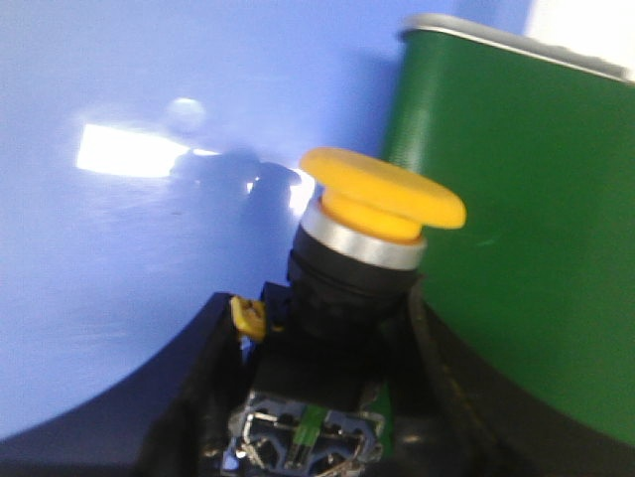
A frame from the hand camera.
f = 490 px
Please compute the straight-line distance between the spot at pixel (x=7, y=219) and the spot at pixel (x=498, y=335). In metres, please. A rough figure will do.
0.20 m
Please compute the straight-line distance between the spot at pixel (x=258, y=454) and the spot at pixel (x=582, y=364). In metres, please. A rough figure will do.
0.13 m
Please compute the straight-line distance between the spot at pixel (x=210, y=449) and the spot at pixel (x=514, y=440). In metres, please. A rough figure will do.
0.06 m
Checking: how far is the spot at pixel (x=582, y=364) from my camera right now (metres)? A rough figure will do.
0.18 m
Estimate the camera's range to the spot at pixel (x=498, y=335). In metres, please. A rough figure will do.
0.17 m
